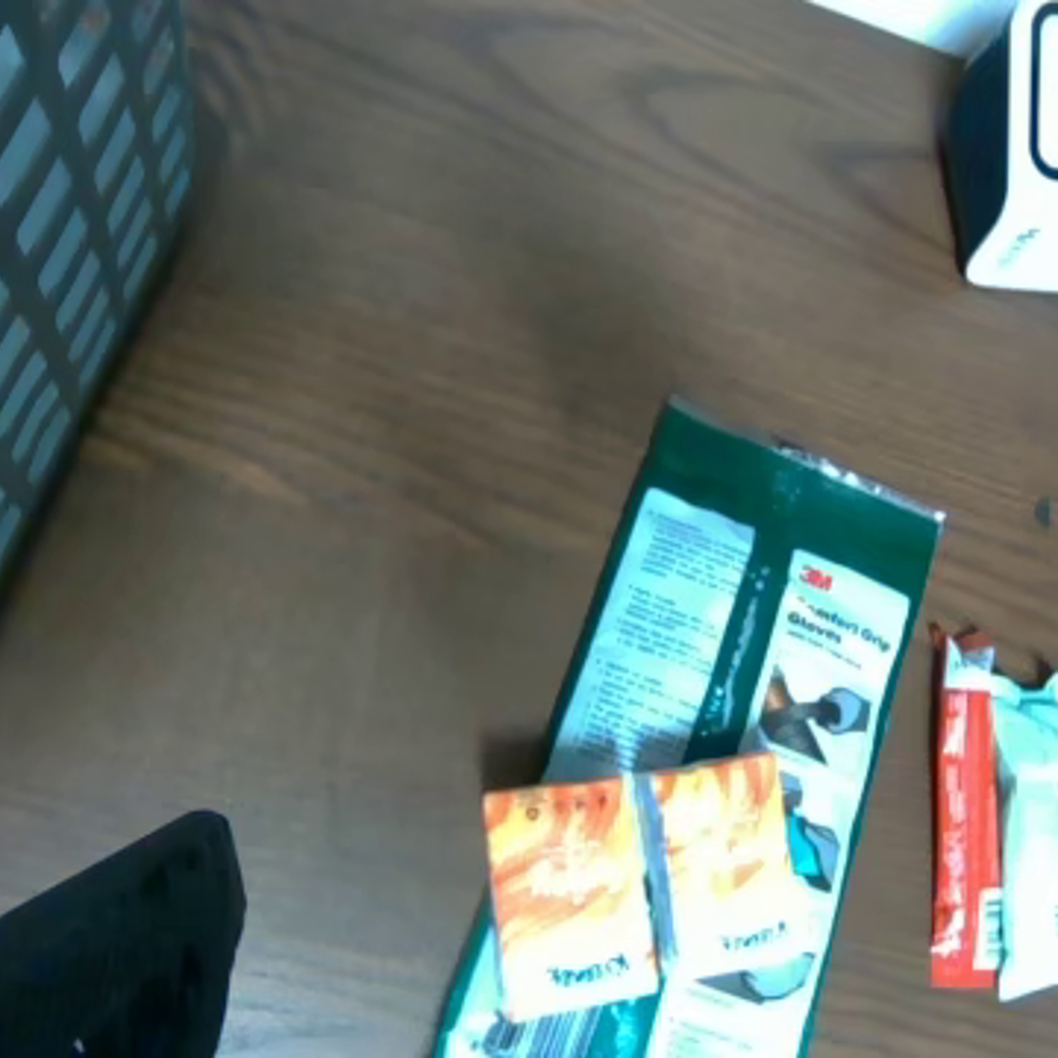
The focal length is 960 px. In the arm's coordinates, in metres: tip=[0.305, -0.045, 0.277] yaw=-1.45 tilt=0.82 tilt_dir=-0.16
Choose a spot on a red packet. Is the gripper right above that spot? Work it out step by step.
Red packet: at (968, 909)
Spot straight below the gripper: (429, 851)
Error right in the image ≈ 0.221 m
Error up in the image ≈ -0.021 m
Image right, in the arm's axes = (cos(yaw), sin(yaw)) = (cos(-1.45), sin(-1.45)) = (0.121, -0.993)
Image up, in the arm's axes = (-sin(yaw), cos(yaw)) = (0.993, 0.121)
Move = error right × image right + error up × image up = 0.221 × (0.121, -0.993) + (-0.021) × (0.993, 0.121) = (0.006, -0.222) m
Goal = tip + move = (0.305, -0.045) + (0.006, -0.222) = (0.311, -0.267) m
Distance to move = √(0.006² + (-0.222)²) = 0.222 m
Lined up (within 0.02 m)? 0.222 ≥ 0.02, so no
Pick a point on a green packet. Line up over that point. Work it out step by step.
Green packet: at (739, 656)
Spot straight below the gripper: (429, 851)
Error right in the image ≈ 0.120 m
Error up in the image ≈ 0.079 m
Image right, in the arm's axes = (cos(yaw), sin(yaw)) = (cos(-1.45), sin(-1.45)) = (0.121, -0.993)
Image up, in the arm's axes = (-sin(yaw), cos(yaw)) = (0.993, 0.121)
Move = error right × image right + error up × image up = 0.120 × (0.121, -0.993) + 0.079 × (0.993, 0.121) = (0.093, -0.110) m
Goal = tip + move = (0.305, -0.045) + (0.093, -0.110) = (0.398, -0.155) m
Distance to move = √(0.093² + (-0.110)²) = 0.144 m
Lined up already (within 0.02 m)? 0.144 ≥ 0.02, so no
